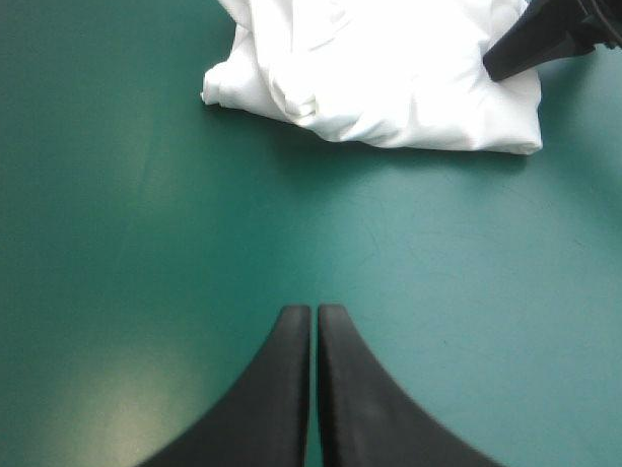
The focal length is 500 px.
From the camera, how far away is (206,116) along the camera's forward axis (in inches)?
15.69

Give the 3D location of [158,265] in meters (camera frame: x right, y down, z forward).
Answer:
(-0.108, 0.023, 0.359)

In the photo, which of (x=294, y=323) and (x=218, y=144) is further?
(x=218, y=144)

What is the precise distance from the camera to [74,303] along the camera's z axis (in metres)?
0.35

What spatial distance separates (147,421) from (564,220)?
1.021ft

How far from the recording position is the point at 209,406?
326 mm

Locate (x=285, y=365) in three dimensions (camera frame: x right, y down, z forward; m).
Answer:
(-0.004, 0.023, 0.089)

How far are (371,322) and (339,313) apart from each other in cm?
23.4

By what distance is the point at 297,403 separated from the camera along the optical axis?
84 mm

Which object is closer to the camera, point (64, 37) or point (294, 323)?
point (294, 323)

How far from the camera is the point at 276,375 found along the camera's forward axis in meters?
0.09

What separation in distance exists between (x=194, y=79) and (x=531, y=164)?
0.899 feet

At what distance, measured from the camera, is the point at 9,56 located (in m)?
0.43

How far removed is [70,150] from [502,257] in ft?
1.09

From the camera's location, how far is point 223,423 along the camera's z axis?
0.237 feet

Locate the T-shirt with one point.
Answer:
(388, 71)

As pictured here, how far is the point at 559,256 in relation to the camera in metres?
0.35
